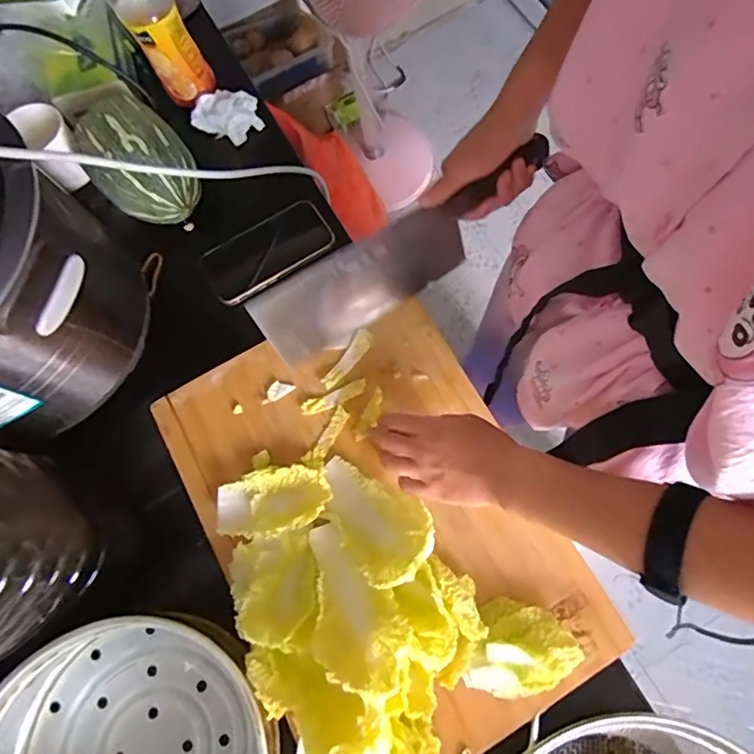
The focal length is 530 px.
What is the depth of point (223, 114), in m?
0.656
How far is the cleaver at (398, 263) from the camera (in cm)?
50.1
